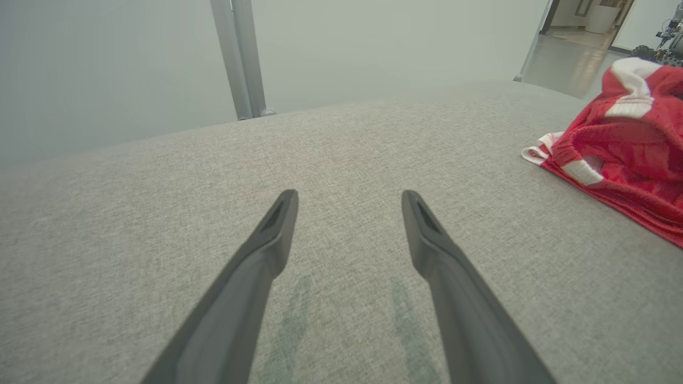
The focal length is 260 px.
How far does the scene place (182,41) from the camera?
1.440 feet

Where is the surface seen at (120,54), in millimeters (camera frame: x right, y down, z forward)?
(-358, -212, 407)

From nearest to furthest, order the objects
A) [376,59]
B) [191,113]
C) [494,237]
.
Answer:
[494,237], [191,113], [376,59]

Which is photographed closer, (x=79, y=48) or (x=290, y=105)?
(x=79, y=48)

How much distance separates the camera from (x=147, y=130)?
0.494 metres

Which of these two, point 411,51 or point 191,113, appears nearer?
point 191,113

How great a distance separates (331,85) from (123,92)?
1.354 ft

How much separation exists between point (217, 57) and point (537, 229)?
548 millimetres

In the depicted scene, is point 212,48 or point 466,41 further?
point 466,41

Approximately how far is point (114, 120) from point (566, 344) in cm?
64.7

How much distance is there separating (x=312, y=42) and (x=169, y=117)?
0.326 meters

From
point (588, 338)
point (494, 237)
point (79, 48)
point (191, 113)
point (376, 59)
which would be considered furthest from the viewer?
point (376, 59)

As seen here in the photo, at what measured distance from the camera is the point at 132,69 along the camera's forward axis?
0.427m

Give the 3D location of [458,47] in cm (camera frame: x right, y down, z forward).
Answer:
(33.0, -39.1, 73.4)

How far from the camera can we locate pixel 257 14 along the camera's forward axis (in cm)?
47.9

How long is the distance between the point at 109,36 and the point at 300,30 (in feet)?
1.054

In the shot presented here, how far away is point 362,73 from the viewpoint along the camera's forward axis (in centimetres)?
65.6

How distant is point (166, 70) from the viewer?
45.2cm

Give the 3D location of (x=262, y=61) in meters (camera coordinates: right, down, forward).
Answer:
(-0.163, -0.255, 0.535)

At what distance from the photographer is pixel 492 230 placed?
178 millimetres

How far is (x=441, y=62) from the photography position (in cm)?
74.1

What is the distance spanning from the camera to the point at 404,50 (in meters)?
0.668

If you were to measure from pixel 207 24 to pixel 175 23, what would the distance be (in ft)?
0.163
